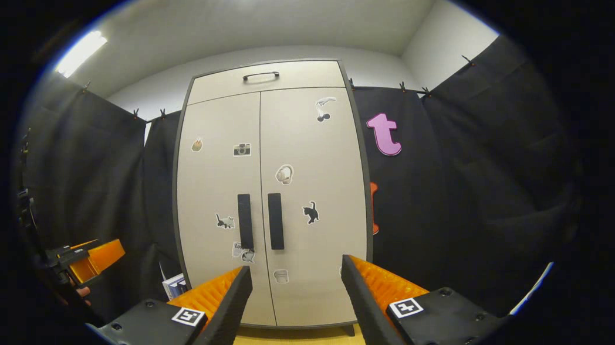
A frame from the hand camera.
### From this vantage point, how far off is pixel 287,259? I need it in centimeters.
around 42.3 cm

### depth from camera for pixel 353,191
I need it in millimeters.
around 450 mm

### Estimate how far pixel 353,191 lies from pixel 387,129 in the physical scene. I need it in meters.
around 0.630 m

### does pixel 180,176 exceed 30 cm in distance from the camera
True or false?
true

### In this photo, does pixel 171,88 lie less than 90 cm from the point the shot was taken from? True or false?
false

